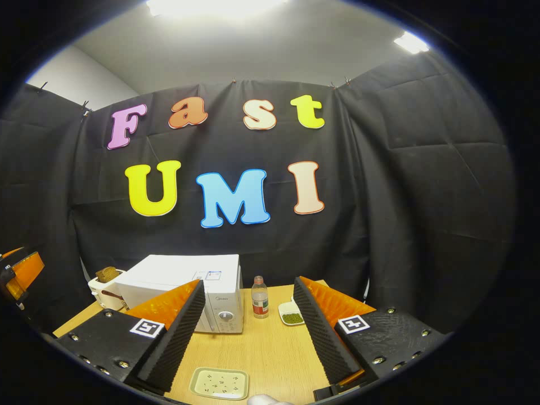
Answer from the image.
Let me know the depth of the point at (175, 313). In centimeters, please. A rough figure will do. Answer: around 8cm
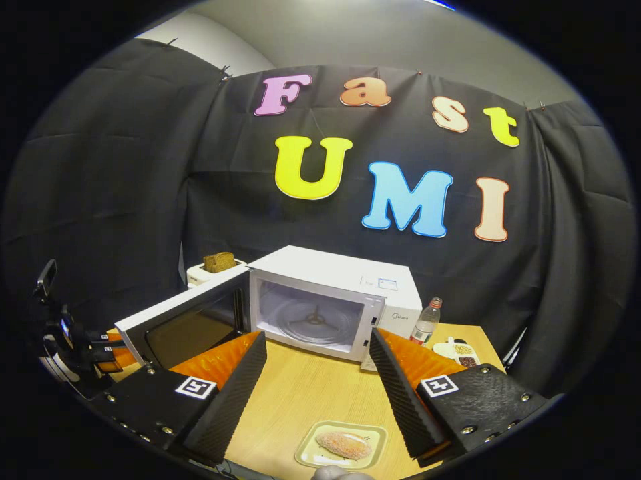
Let me know the depth of the bottle near (426, 321). In centimeters, please. A rough figure will do. Answer: around 47cm
